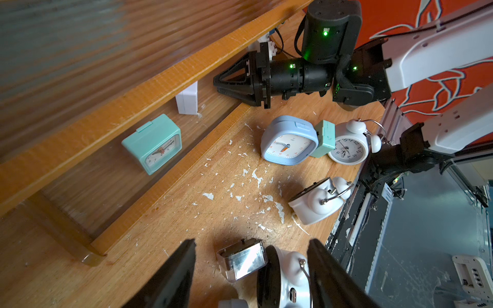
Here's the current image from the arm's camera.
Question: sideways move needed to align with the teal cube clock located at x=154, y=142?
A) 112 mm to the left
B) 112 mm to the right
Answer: A)

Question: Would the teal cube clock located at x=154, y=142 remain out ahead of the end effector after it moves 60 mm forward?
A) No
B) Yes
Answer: B)

